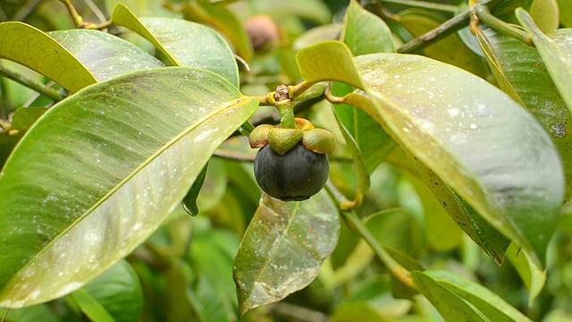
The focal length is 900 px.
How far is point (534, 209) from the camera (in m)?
0.542
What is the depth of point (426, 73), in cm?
62.1
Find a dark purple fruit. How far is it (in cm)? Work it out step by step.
Location: (291, 173)
Edges: (254, 171), (327, 174)
Apparent span = sqrt((327 - 254)^2 + (174 - 171)^2) = 73 px
Actual span: about 5.6 cm
Depth = focal length * actual span / apparent span = 900 * 5.6 / 73 = 69.0 cm
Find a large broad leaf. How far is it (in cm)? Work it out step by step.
Location: (461, 137)
Edges: (329, 42), (558, 212)
Apparent span = sqrt((558 - 329)^2 + (212 - 42)^2) = 285 px
Actual span: about 17.9 cm
Depth = focal length * actual span / apparent span = 900 * 17.9 / 285 = 56.5 cm
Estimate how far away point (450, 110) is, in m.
0.585
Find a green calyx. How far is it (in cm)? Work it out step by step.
Location: (292, 138)
Edges: (249, 136), (334, 139)
Apparent span = sqrt((334 - 249)^2 + (139 - 136)^2) = 85 px
Actual span: about 6.4 cm
Depth = focal length * actual span / apparent span = 900 * 6.4 / 85 = 67.8 cm
